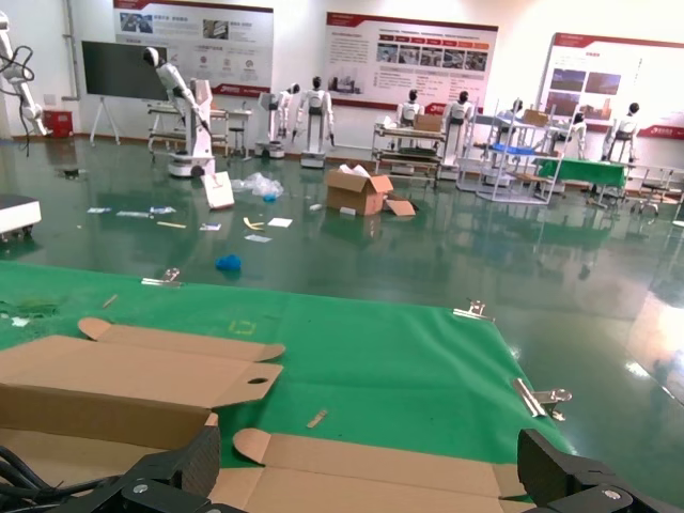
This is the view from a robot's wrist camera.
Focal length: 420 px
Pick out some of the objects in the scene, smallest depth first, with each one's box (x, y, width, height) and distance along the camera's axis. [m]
- open cardboard box: [209, 429, 324, 84]; 0.409 m
- open cardboard box: [0, 318, 284, 167]; 0.424 m
- silver binder clip: [513, 378, 59, 43]; 0.552 m
- white humanoid robot: [0, 12, 47, 230]; 2.649 m
- open cardboard box: [326, 170, 67, 46]; 4.243 m
- clear plastic bag: [231, 172, 53, 26]; 4.841 m
- white humanoid robot: [143, 47, 91, 161]; 5.318 m
- wall poster: [540, 33, 144, 106]; 6.179 m
- white humanoid robot: [602, 103, 38, 61]; 6.260 m
- white humanoid robot: [442, 91, 31, 75]; 6.637 m
- wall poster: [324, 12, 174, 101]; 6.642 m
- white humanoid robot: [397, 89, 27, 38]; 6.751 m
- wall poster: [113, 0, 161, 97]; 6.796 m
- black display board: [82, 41, 85, 59]; 6.824 m
- white humanoid robot: [293, 76, 42, 93]; 6.874 m
- red box: [43, 110, 31, 28]; 7.017 m
- white humanoid robot: [255, 83, 45, 75]; 7.059 m

